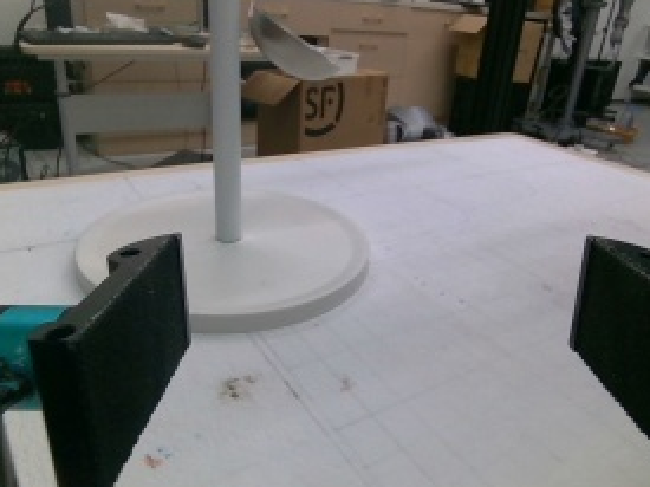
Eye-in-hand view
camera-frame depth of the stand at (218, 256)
approximately 36.0cm
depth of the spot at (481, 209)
approximately 50.9cm
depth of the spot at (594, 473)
approximately 22.3cm
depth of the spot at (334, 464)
approximately 22.1cm
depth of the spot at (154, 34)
approximately 177.2cm
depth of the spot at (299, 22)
approximately 279.6cm
